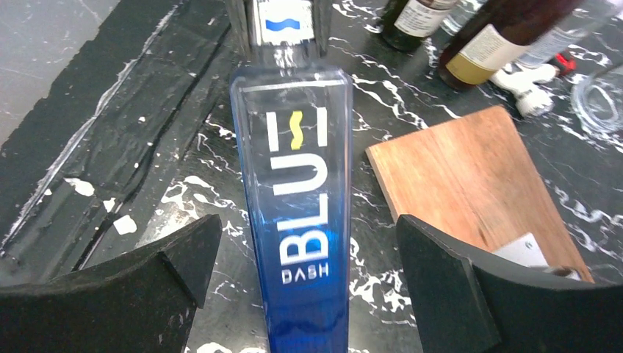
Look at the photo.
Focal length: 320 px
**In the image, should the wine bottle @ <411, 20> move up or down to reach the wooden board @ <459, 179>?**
down

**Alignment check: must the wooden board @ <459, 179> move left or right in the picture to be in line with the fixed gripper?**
left

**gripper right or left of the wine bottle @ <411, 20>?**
left

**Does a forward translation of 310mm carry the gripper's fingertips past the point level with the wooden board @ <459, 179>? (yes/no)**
yes

